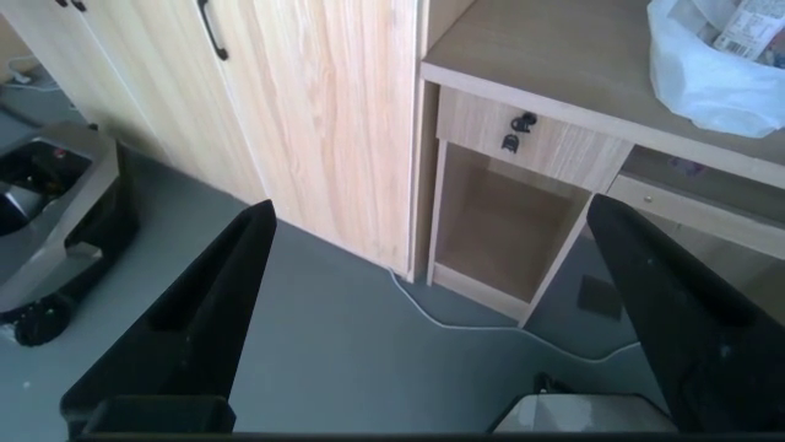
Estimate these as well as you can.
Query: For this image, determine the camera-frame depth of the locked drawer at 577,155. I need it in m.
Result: approx. 0.619m
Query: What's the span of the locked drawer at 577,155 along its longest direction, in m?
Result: approx. 0.291m
